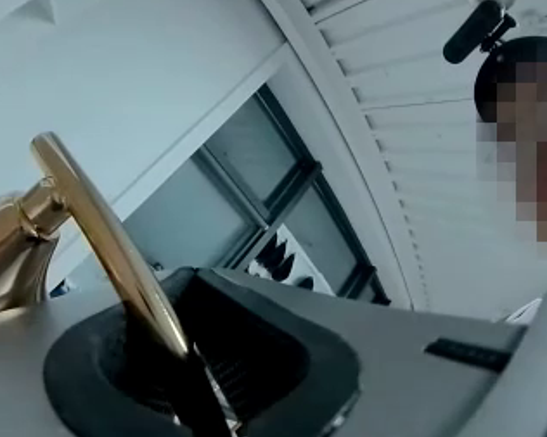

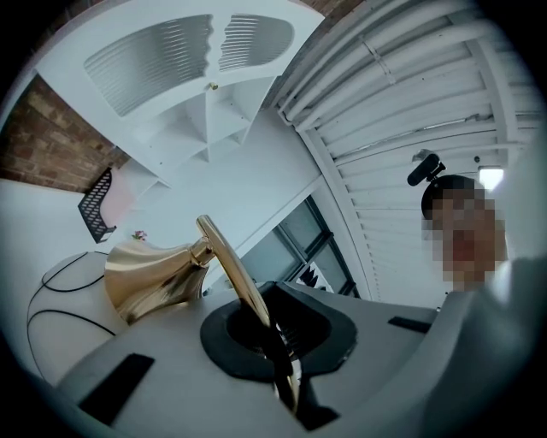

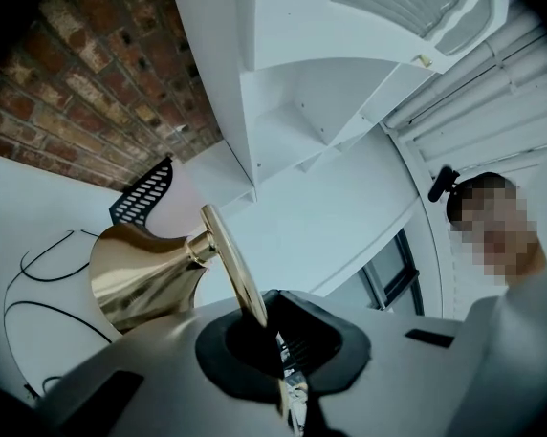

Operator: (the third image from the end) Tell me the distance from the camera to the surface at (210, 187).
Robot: 1.69 m.
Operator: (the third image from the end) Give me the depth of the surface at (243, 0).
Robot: 1.20 m, roughly.
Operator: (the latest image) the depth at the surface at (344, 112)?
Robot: Depth: 0.34 m.
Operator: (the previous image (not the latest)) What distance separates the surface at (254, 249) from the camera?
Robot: Looks like 1.57 m.
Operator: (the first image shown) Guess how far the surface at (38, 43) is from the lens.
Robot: Roughly 0.57 m.
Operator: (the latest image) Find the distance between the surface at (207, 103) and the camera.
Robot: Close to 0.38 m.
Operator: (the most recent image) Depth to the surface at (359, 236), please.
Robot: It's about 1.00 m away.
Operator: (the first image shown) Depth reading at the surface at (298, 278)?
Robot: I'd estimate 2.52 m.
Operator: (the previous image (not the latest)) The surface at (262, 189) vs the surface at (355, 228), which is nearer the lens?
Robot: The closer one is the surface at (262, 189).
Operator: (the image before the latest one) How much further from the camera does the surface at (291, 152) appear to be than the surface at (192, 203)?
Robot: Estimated 0.50 m.
